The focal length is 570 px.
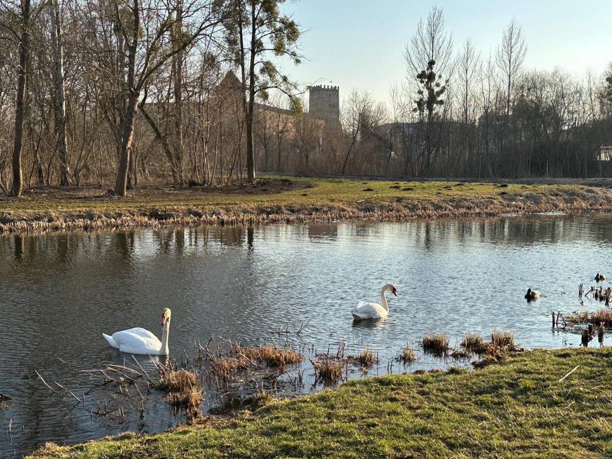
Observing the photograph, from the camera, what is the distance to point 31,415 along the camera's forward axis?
6.87 meters

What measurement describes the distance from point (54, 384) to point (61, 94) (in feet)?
79.5

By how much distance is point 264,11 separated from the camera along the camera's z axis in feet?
115

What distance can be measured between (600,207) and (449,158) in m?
24.2

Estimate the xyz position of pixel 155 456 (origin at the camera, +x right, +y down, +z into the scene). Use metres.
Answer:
(-1.38, 2.09, 5.26)

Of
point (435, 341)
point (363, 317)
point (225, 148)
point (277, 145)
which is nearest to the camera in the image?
point (435, 341)

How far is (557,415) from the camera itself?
225 inches

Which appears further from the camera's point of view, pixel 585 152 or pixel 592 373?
pixel 585 152

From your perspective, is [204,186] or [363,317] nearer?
[363,317]

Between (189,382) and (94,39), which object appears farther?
(94,39)

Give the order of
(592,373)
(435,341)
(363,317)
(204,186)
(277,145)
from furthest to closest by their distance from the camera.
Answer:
(277,145) → (204,186) → (363,317) → (435,341) → (592,373)

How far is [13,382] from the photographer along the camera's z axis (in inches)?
309

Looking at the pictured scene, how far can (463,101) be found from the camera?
60.1 metres

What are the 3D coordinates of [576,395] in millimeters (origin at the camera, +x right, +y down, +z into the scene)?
(2948, 1812, 6238)

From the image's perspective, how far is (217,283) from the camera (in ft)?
46.7

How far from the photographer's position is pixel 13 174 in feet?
87.9

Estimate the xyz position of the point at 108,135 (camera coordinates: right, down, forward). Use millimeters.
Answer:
(-12290, -5835, 35625)

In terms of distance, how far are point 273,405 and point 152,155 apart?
107 feet

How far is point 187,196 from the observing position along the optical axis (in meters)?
29.8

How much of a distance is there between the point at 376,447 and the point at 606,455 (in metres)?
1.92

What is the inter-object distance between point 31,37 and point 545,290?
25313 mm

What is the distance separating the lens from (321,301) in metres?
12.6

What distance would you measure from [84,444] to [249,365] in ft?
10.3
